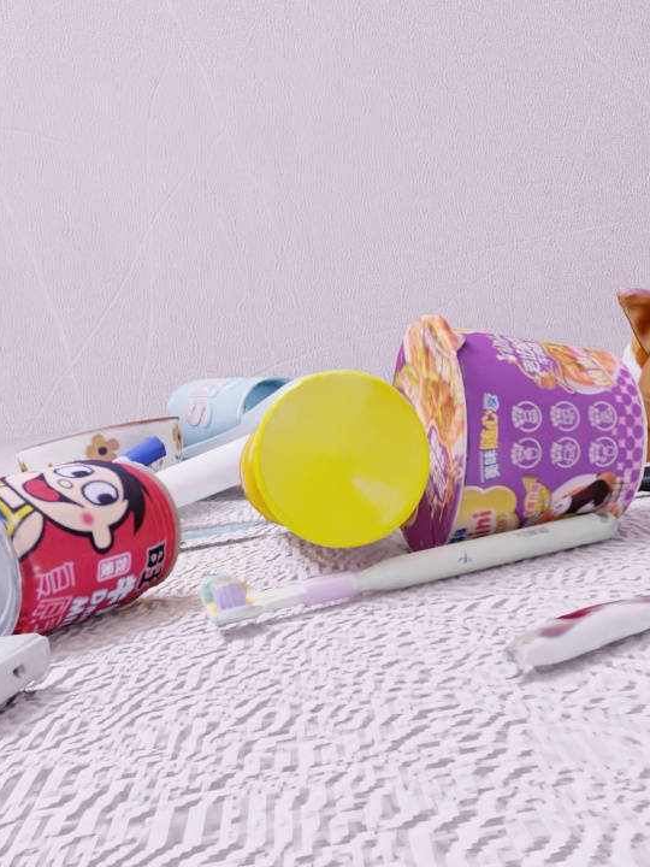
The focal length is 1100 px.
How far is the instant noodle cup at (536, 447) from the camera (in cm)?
52.0
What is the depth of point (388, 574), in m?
0.445
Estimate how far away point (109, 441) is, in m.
0.742
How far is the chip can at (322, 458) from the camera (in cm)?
54.1
